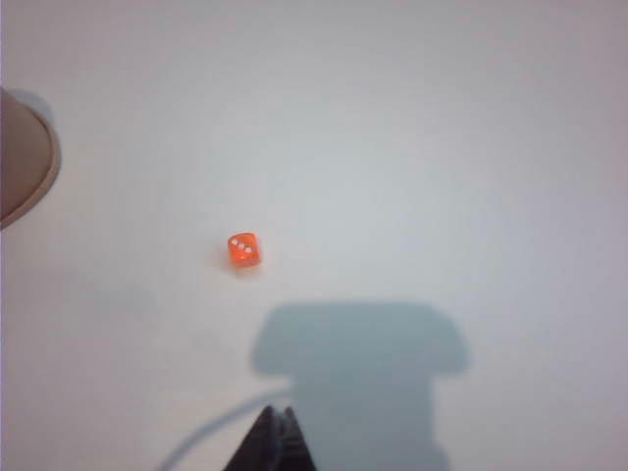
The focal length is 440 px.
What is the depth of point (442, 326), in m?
0.19
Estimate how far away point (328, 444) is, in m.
0.17
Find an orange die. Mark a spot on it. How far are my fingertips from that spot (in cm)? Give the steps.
Where the fingertips would meet: at (277, 407), depth ≈ 9.6 cm
Orange die: at (241, 249), depth ≈ 18.8 cm
Forward = object depth - fingertip depth = 18.8 - 9.6 = 9.2 cm
Right of the fingertips ≈ -2.4 cm
Down from the fingertips ≈ -3.1 cm
Total distance = √(forward² + right² + down²) = √(9.2² + (-2.4)² + (-3.1)²) = 10.0 cm
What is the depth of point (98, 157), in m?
0.22
